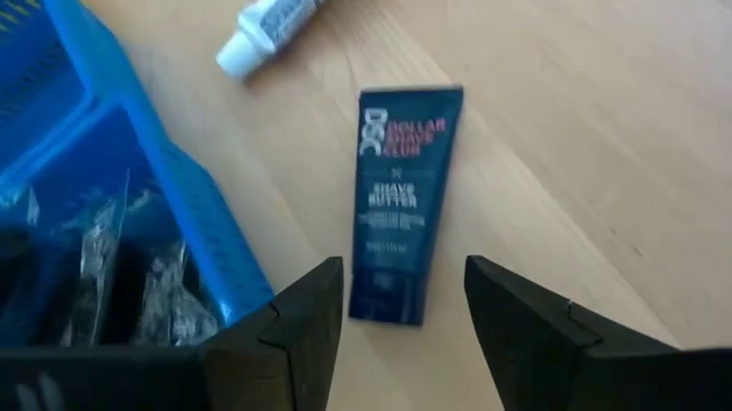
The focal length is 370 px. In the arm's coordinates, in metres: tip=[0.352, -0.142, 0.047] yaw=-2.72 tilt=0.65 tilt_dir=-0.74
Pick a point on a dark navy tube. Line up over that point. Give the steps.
Dark navy tube: at (403, 200)
Spot straight below the gripper: (414, 273)
Offset right in the image: about -0.004 m
Offset up in the image: about 0.027 m
Image right, in the arm's axes = (cos(yaw), sin(yaw)) = (cos(-2.72), sin(-2.72)) = (-0.912, -0.409)
Image up, in the arm's axes = (-sin(yaw), cos(yaw)) = (0.409, -0.912)
Move = offset right * image right + offset up * image up = -0.004 * (-0.912, -0.409) + 0.027 * (0.409, -0.912) = (0.015, -0.023) m
Goal = tip + move = (0.352, -0.142) + (0.015, -0.023) = (0.367, -0.165) m
Length of the move = sqrt(0.015^2 + (-0.023)^2) = 0.027 m
Lined up already (within 0.02 m)? 0.027 >= 0.02, so no
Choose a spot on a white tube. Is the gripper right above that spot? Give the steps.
White tube: at (265, 26)
Spot straight below the gripper: (414, 273)
Offset right in the image: about -0.065 m
Offset up in the image: about 0.111 m
Image right, in the arm's axes = (cos(yaw), sin(yaw)) = (cos(-2.72), sin(-2.72)) = (-0.912, -0.409)
Image up, in the arm's axes = (-sin(yaw), cos(yaw)) = (0.409, -0.912)
Move = offset right * image right + offset up * image up = -0.065 * (-0.912, -0.409) + 0.111 * (0.409, -0.912) = (0.105, -0.075) m
Goal = tip + move = (0.352, -0.142) + (0.105, -0.075) = (0.457, -0.217) m
Length of the move = sqrt(0.105^2 + (-0.075)^2) = 0.129 m
Lined up (within 0.02 m)? 0.129 >= 0.02, so no
